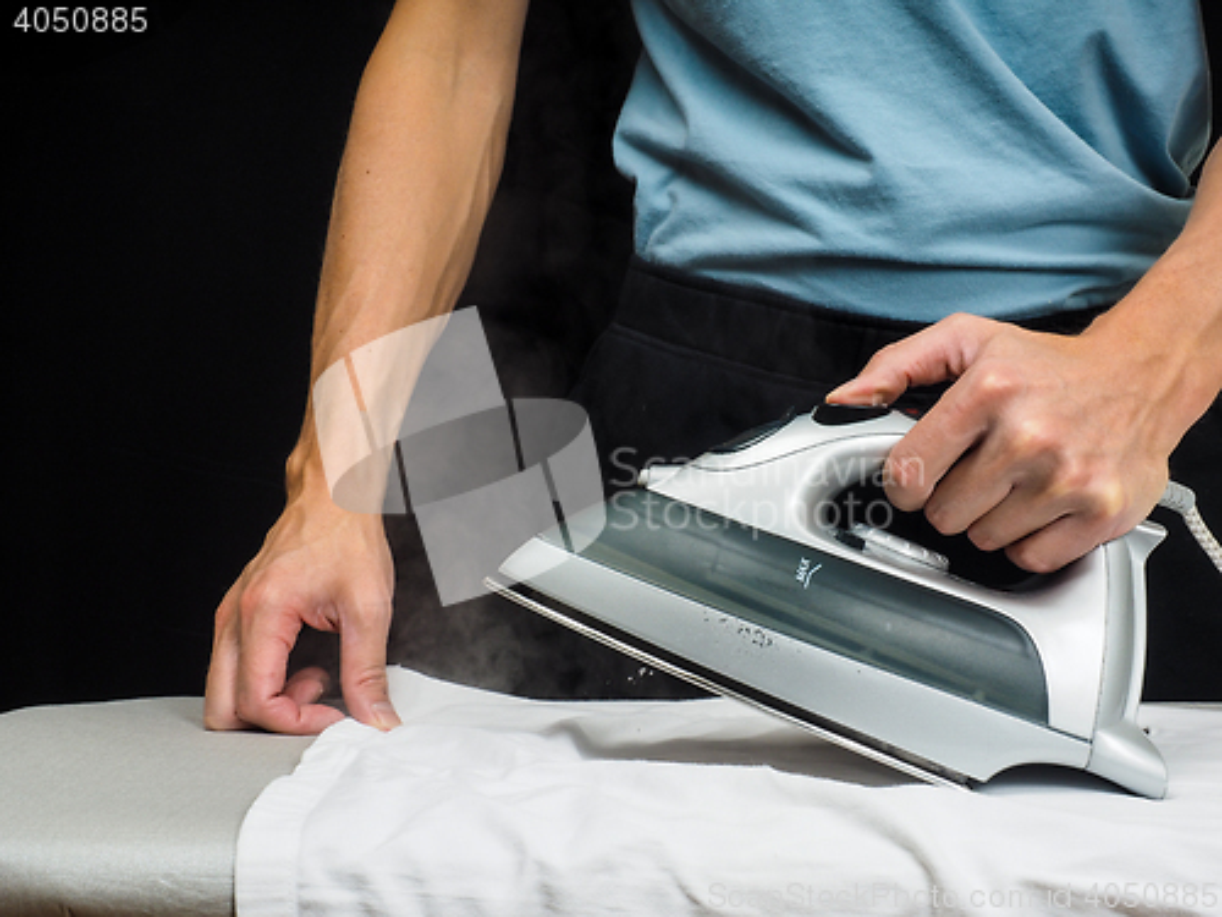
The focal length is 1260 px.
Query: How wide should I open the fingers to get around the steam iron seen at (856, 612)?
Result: about 6 inches
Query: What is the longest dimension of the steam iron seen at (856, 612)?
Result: about 11 inches
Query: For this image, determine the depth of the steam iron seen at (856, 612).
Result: about 21 inches
